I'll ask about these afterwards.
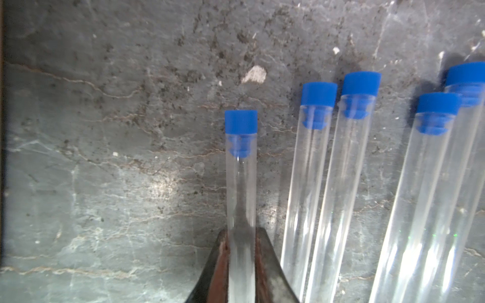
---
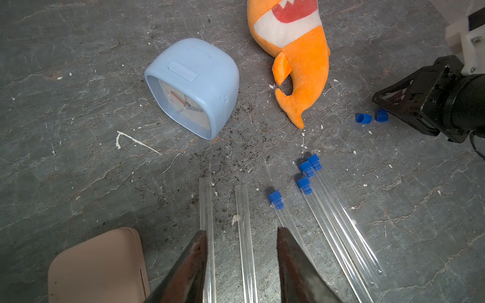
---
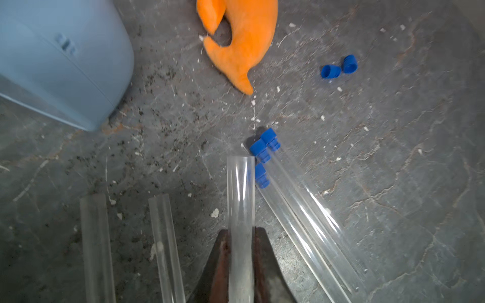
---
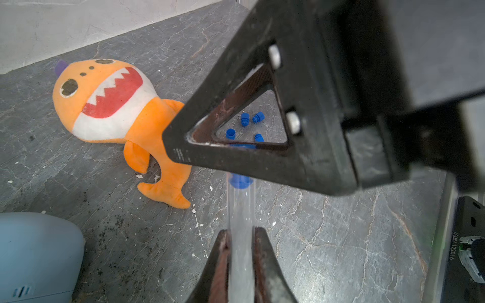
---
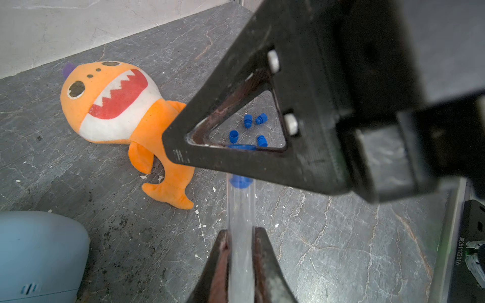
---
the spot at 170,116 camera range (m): 0.234
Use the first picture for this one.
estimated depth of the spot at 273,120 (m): 0.092
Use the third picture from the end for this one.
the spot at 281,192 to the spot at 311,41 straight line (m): 0.198
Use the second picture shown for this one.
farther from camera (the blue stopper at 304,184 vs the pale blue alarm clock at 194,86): blue stopper
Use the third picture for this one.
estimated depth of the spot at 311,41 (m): 0.234
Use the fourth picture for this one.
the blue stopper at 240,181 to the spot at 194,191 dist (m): 0.182
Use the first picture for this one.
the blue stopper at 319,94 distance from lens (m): 0.081
